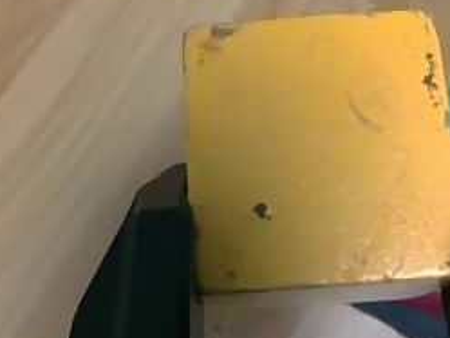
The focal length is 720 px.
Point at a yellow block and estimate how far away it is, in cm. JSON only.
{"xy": [320, 147], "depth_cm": 10.3}
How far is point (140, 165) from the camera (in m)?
0.261
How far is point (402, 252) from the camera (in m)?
0.099
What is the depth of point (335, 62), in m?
0.106
